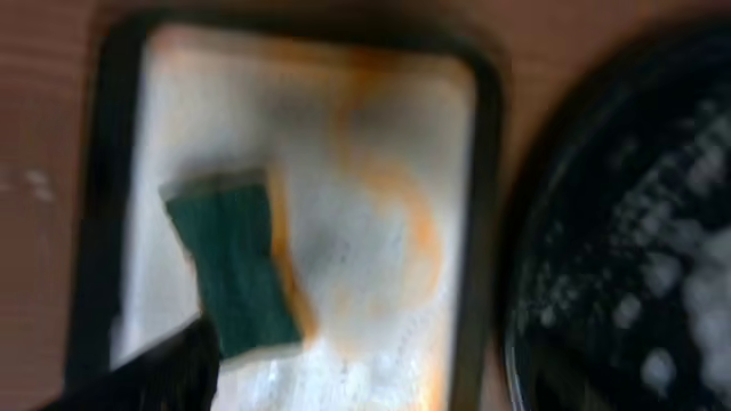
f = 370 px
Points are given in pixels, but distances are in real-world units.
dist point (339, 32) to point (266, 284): 14.1 cm
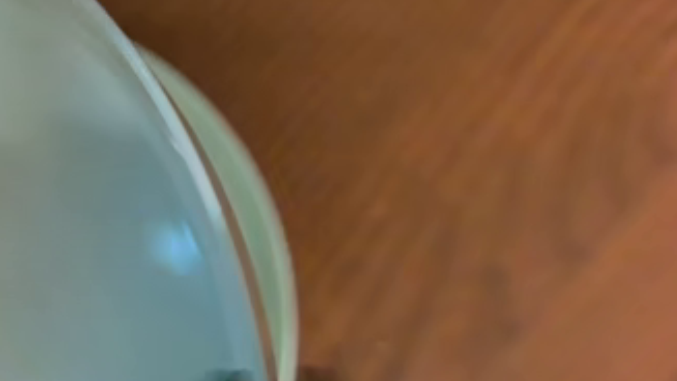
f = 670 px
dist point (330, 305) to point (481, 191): 6.6 cm
